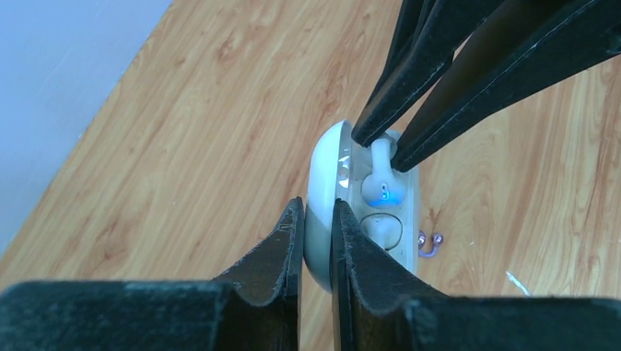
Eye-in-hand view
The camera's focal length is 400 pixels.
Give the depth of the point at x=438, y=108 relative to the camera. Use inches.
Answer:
~4.9 inches
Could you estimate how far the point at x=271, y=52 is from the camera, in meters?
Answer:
~0.555 meters
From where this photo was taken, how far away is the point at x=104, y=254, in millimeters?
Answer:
~495 millimeters
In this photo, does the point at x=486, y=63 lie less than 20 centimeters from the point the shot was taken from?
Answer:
yes
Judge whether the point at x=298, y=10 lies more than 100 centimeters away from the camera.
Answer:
no
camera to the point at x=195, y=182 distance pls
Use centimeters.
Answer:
~50.1 centimeters
